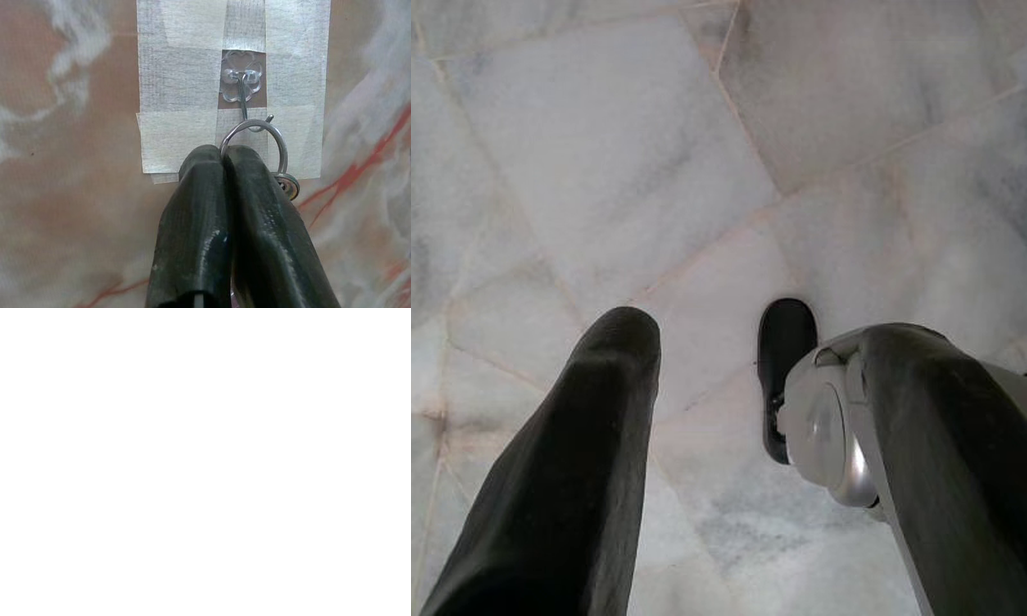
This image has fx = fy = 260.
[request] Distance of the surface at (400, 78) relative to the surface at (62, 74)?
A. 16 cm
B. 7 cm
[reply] A
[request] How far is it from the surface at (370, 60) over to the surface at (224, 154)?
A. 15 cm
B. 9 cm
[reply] B
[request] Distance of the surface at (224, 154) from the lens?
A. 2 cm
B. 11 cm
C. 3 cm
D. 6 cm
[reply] B
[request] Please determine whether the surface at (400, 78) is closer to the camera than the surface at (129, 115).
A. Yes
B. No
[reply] B
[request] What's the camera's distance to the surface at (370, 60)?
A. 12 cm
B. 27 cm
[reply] A
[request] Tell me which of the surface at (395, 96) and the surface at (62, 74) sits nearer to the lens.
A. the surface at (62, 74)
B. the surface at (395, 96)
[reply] A
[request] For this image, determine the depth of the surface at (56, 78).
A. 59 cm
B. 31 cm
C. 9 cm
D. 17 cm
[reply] C
